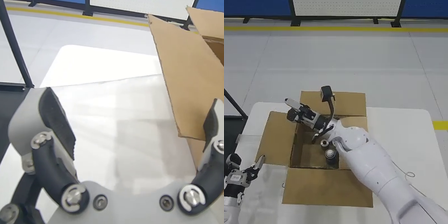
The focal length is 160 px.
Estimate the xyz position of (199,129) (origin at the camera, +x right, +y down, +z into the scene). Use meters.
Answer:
(0.069, 0.014, 0.119)

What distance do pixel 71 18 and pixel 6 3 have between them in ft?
2.953

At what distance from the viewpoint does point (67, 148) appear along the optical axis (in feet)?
0.334

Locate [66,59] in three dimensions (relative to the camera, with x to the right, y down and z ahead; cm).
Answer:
(-12.6, -14.7, 43.8)

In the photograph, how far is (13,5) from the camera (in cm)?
201.3

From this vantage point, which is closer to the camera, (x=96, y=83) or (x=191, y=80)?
(x=191, y=80)

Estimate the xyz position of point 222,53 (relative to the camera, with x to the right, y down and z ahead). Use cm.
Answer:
(23.2, -12.3, 29.2)

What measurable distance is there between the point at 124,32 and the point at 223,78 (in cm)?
196.7

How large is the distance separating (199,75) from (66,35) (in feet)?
6.062

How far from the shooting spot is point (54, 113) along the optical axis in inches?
3.99

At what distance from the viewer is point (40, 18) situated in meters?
1.866

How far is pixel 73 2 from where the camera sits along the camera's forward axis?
6.537ft

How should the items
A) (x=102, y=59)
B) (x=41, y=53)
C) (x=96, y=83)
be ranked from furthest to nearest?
(x=41, y=53) > (x=102, y=59) > (x=96, y=83)

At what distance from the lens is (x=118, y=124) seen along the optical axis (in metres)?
0.327

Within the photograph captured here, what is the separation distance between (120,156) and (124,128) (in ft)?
0.184

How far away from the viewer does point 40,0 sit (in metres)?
1.991

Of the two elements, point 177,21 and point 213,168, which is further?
point 177,21

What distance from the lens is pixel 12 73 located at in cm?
127.1

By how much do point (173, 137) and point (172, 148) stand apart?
0.026 metres

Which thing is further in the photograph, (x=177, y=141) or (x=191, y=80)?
(x=177, y=141)

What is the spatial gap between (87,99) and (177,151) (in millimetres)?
216

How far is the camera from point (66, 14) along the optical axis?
6.550 feet

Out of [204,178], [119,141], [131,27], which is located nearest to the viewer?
[204,178]
